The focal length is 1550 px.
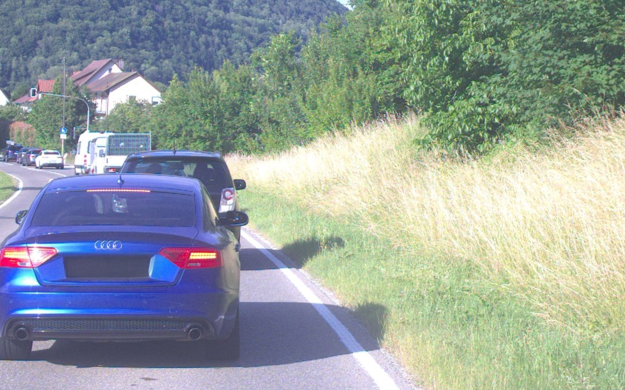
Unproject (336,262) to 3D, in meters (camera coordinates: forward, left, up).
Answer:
(20.46, -0.32, -0.88)

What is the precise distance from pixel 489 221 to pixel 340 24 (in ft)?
169

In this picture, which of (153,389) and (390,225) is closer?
(153,389)

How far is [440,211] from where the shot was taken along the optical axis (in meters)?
21.9

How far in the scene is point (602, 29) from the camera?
28682 millimetres

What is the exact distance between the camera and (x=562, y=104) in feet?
90.1

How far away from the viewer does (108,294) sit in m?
10.4

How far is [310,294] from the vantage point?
17.3m

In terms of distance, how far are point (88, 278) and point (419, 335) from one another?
122 inches

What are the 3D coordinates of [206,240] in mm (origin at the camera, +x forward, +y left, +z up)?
(10666, 730, -310)

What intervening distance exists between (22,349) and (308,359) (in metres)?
2.24

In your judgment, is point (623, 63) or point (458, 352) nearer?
point (458, 352)

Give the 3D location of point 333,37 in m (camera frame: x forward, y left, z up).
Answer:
(64.25, -0.88, 6.50)

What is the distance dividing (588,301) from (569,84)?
15.6 m

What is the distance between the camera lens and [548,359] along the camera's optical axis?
9813 millimetres

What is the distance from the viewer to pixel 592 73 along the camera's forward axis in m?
27.0

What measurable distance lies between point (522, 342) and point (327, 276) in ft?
28.2

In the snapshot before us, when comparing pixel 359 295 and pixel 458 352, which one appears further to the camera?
pixel 359 295

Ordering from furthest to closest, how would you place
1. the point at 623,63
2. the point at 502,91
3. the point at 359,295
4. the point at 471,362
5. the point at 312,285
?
the point at 502,91, the point at 623,63, the point at 312,285, the point at 359,295, the point at 471,362

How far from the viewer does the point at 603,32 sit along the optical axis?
26.7 m

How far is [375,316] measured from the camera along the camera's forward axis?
14.8 metres

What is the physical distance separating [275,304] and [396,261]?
411 centimetres

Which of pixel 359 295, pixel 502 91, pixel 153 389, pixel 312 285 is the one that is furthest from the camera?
pixel 502 91
